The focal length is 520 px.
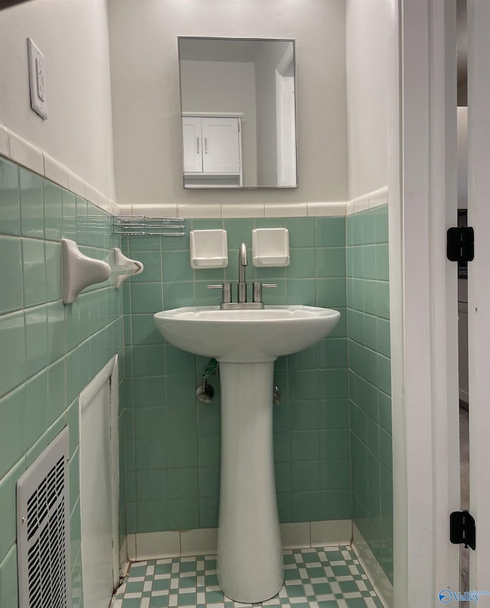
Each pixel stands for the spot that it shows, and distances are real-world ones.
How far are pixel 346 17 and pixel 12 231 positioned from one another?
1693mm

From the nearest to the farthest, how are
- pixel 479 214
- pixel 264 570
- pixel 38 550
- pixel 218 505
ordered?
pixel 38 550, pixel 479 214, pixel 264 570, pixel 218 505

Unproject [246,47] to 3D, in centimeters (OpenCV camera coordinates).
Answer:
(1, -98, 198)

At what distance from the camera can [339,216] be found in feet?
6.64

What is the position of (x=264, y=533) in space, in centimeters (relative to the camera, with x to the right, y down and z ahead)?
(7, 76, 173)

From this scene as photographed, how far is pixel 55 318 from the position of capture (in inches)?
41.8

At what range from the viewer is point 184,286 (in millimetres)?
1990

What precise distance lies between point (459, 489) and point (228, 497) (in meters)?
0.73

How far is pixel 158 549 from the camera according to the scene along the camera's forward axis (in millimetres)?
2012

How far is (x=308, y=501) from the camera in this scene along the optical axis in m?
2.07

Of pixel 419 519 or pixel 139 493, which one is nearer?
pixel 419 519

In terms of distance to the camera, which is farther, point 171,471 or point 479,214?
point 171,471

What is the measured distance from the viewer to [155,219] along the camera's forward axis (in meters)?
1.95

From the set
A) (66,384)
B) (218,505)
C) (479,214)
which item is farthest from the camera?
(218,505)

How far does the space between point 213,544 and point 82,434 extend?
1006 millimetres

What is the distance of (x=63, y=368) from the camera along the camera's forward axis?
1.11 meters

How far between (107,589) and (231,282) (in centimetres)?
111

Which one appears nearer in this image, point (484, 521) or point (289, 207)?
point (484, 521)

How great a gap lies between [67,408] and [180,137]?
3.97 feet

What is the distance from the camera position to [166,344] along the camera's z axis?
1998 mm

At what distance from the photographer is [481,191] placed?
4.66 ft

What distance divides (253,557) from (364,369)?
0.74 meters

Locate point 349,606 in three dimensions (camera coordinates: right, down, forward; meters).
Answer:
(0.33, 0.97, 1.66)
